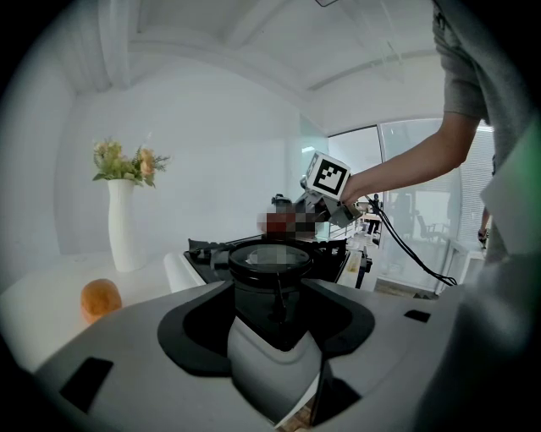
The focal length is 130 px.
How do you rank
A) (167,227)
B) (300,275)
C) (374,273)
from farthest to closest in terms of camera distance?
1. (167,227)
2. (374,273)
3. (300,275)

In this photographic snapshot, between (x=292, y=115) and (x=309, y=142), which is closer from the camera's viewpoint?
(x=292, y=115)

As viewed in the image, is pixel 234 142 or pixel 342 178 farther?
pixel 234 142

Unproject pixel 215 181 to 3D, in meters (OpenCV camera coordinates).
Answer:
(-0.445, -0.282, 0.970)

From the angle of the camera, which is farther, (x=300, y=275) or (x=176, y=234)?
(x=176, y=234)

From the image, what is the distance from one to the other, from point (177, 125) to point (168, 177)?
1.403ft

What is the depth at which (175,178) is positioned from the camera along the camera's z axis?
30.86 inches

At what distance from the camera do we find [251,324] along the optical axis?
0.078 m

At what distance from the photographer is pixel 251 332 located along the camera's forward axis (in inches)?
2.86

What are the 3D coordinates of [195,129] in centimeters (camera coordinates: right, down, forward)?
(-59.9, -69.2, 81.9)

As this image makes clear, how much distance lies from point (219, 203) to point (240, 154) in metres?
0.487

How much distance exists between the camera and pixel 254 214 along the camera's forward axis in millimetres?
1213

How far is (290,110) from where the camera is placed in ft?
4.614

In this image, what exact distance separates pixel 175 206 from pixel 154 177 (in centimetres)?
63.2

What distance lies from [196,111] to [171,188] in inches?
27.12

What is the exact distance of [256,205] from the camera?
122.4 centimetres

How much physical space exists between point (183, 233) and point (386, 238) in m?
2.278

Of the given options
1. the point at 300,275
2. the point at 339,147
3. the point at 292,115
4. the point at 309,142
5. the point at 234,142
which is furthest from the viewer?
the point at 339,147

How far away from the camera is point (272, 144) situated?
1.274 m

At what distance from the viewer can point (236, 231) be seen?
1114 mm

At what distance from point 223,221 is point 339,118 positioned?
91.13 inches

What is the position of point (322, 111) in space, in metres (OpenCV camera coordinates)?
(0.908, -1.844, 1.788)

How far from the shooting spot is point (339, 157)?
1962 millimetres
